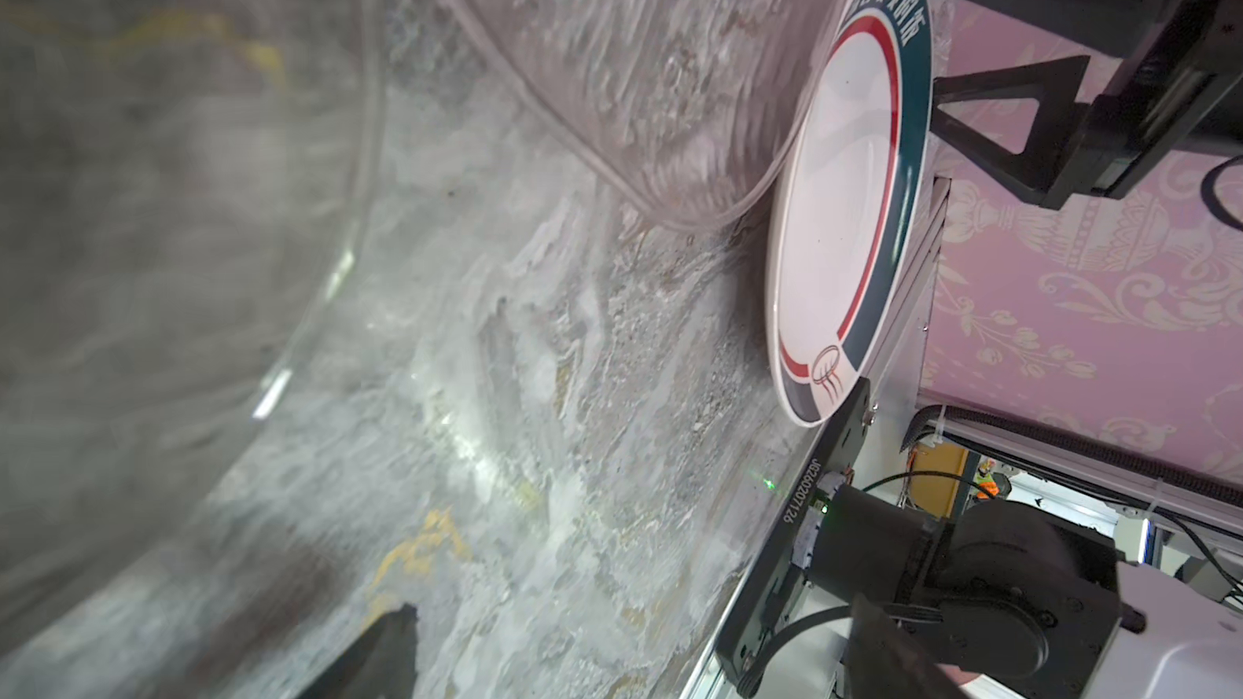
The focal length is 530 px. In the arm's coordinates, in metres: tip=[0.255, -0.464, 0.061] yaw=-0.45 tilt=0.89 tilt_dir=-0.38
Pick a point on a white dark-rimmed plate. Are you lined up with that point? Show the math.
White dark-rimmed plate: pixel (844, 199)
Spot straight below the gripper: (468, 517)
Gap right in the image ≈ 0.221 m
Gap up in the image ≈ 0.037 m
Image right, in the arm's axes = (cos(yaw), sin(yaw)) = (cos(-0.45), sin(-0.45)) = (0.900, -0.435)
Image up, in the arm's axes = (-sin(yaw), cos(yaw)) = (0.435, 0.900)
Move = gap right × image right + gap up × image up = 0.221 × (0.900, -0.435) + 0.037 × (0.435, 0.900) = (0.215, -0.063) m
Goal = tip + move = (0.255, -0.464) + (0.215, -0.063) = (0.470, -0.527) m
Length of the move = √(0.215² + (-0.063)²) = 0.224 m
Lined up (within 0.02 m)? 0.224 ≥ 0.02, so no
